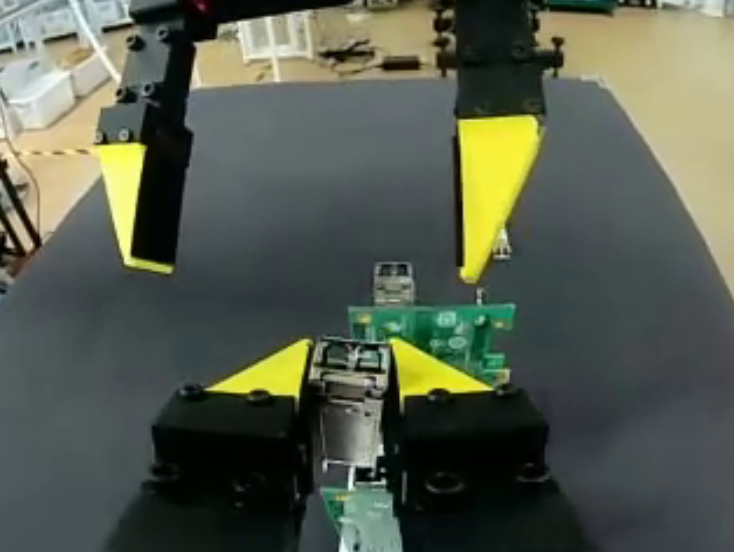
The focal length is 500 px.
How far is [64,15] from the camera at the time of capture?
3540mm

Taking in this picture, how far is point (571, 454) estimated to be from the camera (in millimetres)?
277

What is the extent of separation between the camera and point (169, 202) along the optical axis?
143 millimetres

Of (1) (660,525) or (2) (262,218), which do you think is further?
(2) (262,218)

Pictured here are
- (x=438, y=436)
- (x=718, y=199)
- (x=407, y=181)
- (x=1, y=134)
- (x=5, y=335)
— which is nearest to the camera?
(x=438, y=436)

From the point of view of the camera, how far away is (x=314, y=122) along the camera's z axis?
0.605 metres

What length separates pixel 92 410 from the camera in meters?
0.324

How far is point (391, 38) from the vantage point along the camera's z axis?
2765 millimetres

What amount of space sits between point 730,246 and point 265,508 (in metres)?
1.762

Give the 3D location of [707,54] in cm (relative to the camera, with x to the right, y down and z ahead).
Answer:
(223.6, -129.8, 241.2)

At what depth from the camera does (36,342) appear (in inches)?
14.55

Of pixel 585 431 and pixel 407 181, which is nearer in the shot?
pixel 585 431

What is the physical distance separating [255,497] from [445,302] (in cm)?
31.7

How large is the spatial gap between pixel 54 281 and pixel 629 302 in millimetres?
521

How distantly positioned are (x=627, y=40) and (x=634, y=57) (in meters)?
0.307

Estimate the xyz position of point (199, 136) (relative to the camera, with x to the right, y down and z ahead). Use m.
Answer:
(-0.222, -0.177, 0.608)

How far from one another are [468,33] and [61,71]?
3.434 metres

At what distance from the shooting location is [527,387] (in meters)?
0.318

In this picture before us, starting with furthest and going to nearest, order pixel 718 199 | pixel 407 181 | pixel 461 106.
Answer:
pixel 718 199 > pixel 407 181 > pixel 461 106

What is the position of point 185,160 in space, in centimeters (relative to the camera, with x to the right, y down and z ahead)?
(-5.9, -3.6, 15.0)

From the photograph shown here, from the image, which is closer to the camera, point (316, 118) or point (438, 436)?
point (438, 436)

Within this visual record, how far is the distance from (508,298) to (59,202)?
6.853ft

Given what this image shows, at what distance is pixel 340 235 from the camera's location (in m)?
0.449
